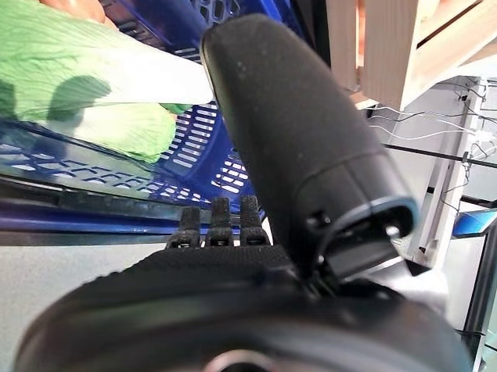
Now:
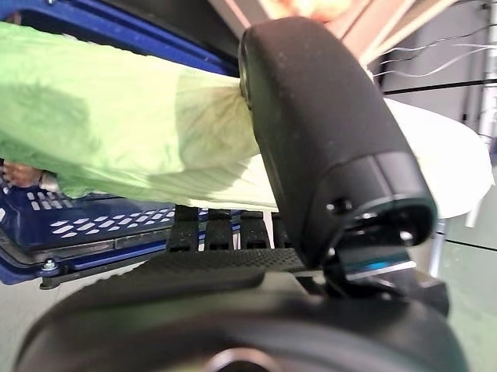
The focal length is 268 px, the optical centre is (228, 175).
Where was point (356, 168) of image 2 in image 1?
moved
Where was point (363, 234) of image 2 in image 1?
on the gripper
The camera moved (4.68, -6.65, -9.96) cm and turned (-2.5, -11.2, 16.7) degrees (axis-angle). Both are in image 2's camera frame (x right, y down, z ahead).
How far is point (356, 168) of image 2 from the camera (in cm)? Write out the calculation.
Same point in image 1: it moved, so can't triangulate
Depth ≈ 5.0 cm
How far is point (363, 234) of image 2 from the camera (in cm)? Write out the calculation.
Same point in image 1: it moves with the camera, so can't triangulate
Depth ≈ 5.8 cm
